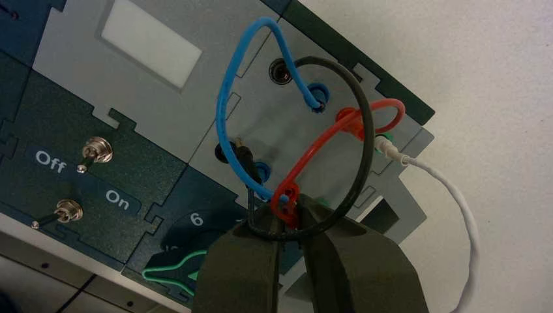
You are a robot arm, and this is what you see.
Input: What's the distance to the grey socket panel @ (260, 140) from the camera position?
Output: Around 16.2 centimetres.
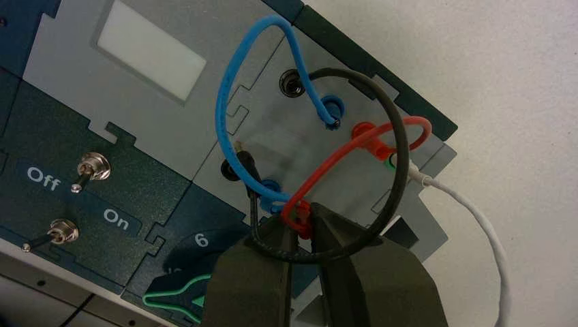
Input: What's the distance to the spot at (541, 261) from the camera position?
Output: Around 27.9 centimetres.
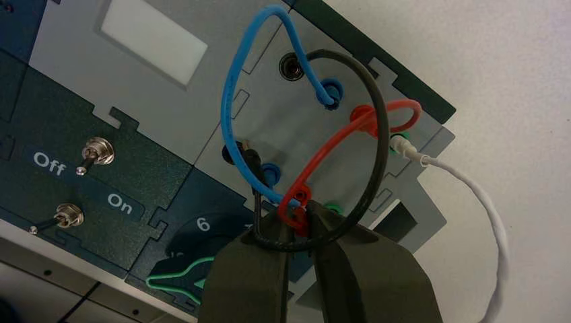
Input: What's the distance to the blue plug @ (271, 173) from the camera position?
Output: Around 16.2 centimetres.
